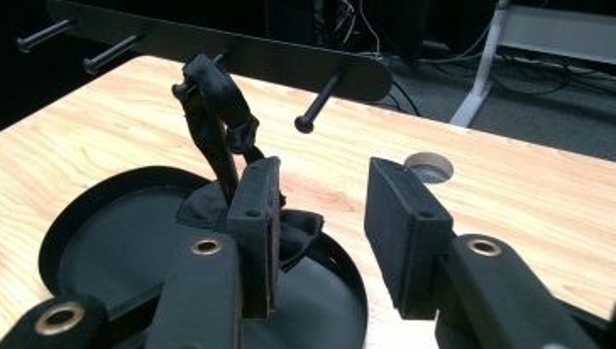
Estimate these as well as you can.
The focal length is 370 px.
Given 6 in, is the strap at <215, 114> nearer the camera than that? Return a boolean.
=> false
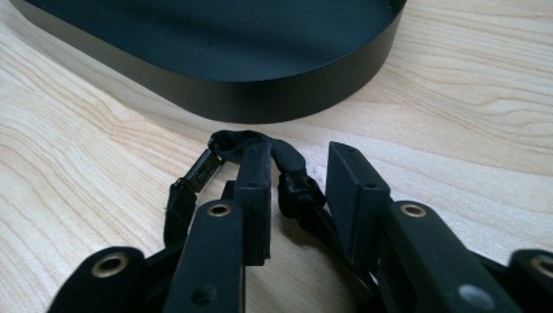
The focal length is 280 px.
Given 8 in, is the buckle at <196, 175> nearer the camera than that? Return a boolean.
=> true
